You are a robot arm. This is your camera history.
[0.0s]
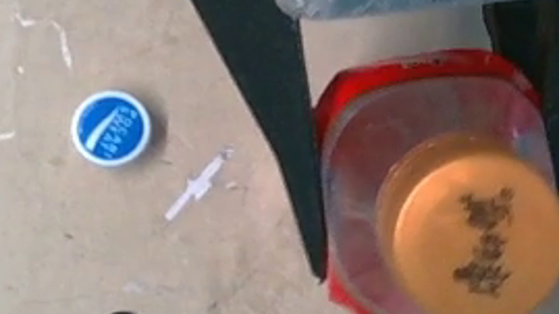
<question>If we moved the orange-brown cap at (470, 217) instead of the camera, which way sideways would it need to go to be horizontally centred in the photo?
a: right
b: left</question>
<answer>b</answer>
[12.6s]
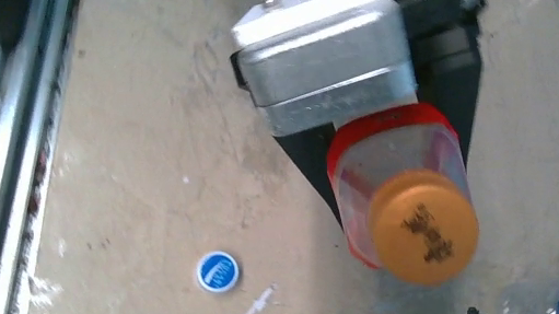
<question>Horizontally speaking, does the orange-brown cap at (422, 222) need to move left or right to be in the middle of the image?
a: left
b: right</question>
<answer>a</answer>
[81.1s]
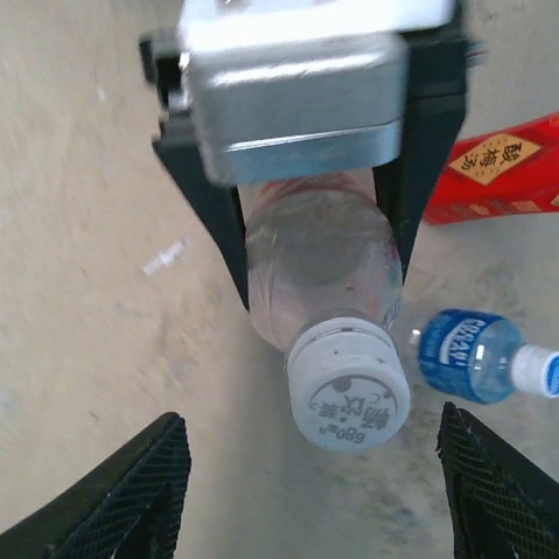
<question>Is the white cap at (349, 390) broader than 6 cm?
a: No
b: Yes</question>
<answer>a</answer>
